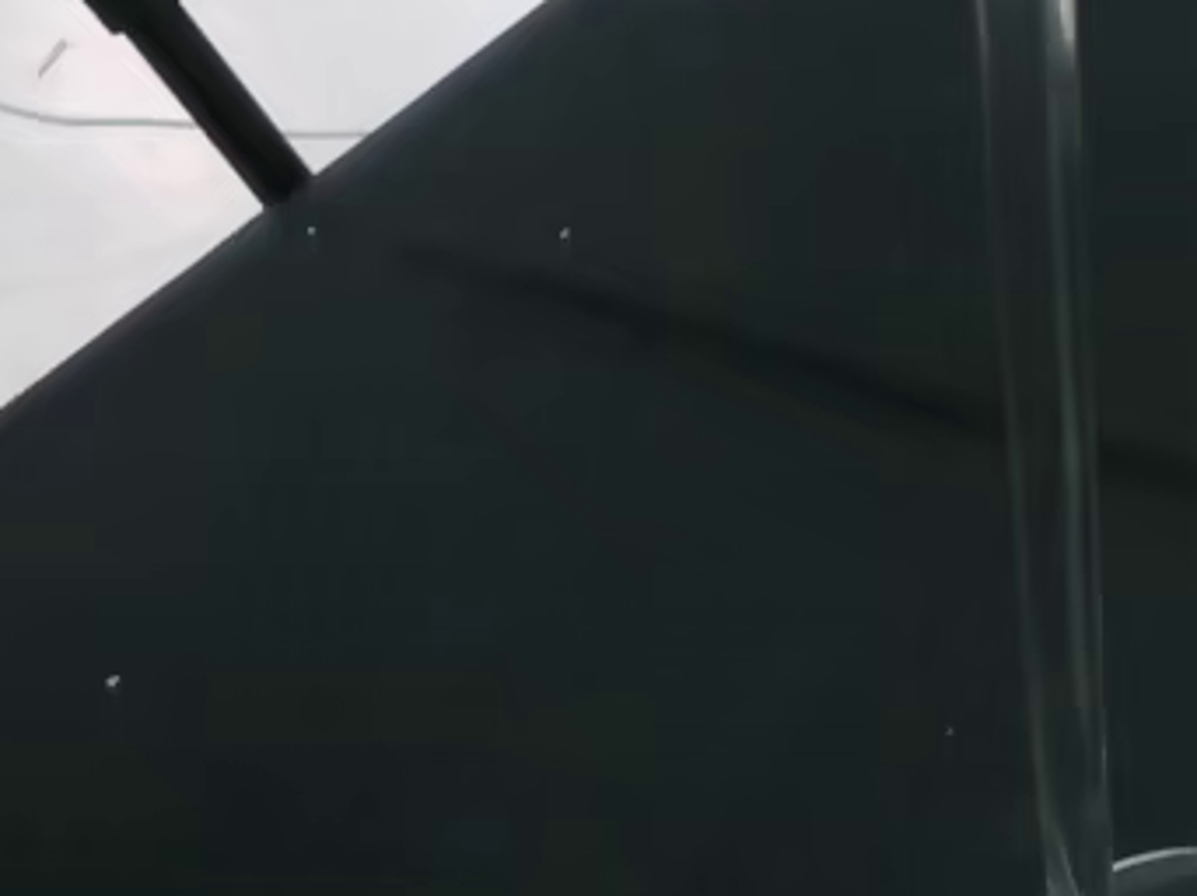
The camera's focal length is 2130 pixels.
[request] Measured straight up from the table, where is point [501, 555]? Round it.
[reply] 0 cm
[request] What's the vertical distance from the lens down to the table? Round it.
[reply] 35 cm
